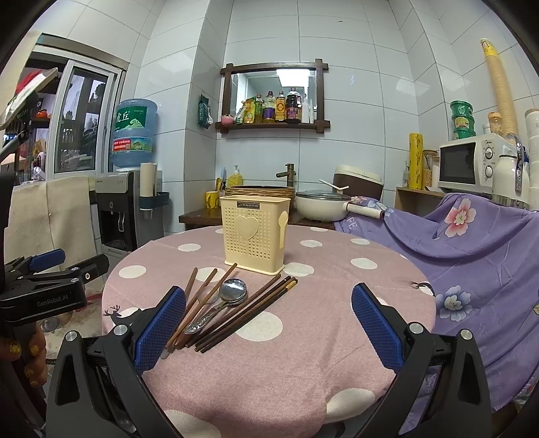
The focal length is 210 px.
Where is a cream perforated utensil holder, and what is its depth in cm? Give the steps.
Location: (254, 232)
Endpoints: (249, 270), (255, 196)
Apparent size = sqrt((255 - 249)**2 + (270 - 196)**2) = 74 px
Physical size ~ 16.3 cm
Distance from the camera = focal length * physical size / apparent size = 210 * 16.3 / 74 = 46.3 cm
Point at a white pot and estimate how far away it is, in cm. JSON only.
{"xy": [323, 203], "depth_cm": 90.8}
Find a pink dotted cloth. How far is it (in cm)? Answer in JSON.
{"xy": [303, 353], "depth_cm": 21.4}
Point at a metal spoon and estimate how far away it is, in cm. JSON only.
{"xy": [232, 289], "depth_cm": 32.9}
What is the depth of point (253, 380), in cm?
17.4
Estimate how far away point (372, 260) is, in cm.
49.9
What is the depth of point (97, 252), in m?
0.923
